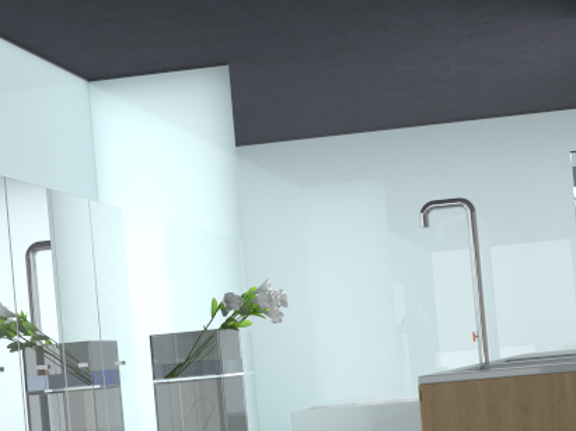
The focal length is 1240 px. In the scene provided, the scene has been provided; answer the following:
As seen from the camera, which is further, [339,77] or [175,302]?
[339,77]

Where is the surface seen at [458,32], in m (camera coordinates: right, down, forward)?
(1.43, -1.52, 10.44)

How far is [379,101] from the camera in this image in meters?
13.0

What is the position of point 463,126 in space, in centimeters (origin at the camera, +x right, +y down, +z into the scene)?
(201, -102, 1430)

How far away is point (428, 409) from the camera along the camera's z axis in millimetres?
3880

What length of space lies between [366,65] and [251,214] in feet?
12.7

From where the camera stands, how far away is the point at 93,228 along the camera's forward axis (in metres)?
9.95

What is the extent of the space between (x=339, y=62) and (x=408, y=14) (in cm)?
149

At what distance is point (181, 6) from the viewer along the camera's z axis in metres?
9.25

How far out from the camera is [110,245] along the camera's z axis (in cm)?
1024

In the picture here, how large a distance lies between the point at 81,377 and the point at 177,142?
8.33 feet

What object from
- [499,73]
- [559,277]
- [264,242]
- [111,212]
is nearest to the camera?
[111,212]

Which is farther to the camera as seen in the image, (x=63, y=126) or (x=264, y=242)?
(x=264, y=242)

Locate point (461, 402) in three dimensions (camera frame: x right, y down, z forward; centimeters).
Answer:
(54, 59, 386)

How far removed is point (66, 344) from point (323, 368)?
5.67 meters

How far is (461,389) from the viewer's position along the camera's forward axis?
3.86m

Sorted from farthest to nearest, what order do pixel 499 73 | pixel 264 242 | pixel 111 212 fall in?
1. pixel 264 242
2. pixel 499 73
3. pixel 111 212

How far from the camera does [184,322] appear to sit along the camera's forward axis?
1088cm

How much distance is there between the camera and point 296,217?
48.2 ft

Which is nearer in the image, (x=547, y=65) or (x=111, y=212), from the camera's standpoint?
(x=111, y=212)

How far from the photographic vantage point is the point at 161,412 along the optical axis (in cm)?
1002

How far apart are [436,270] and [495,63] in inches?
131

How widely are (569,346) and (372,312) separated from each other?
7.59 ft
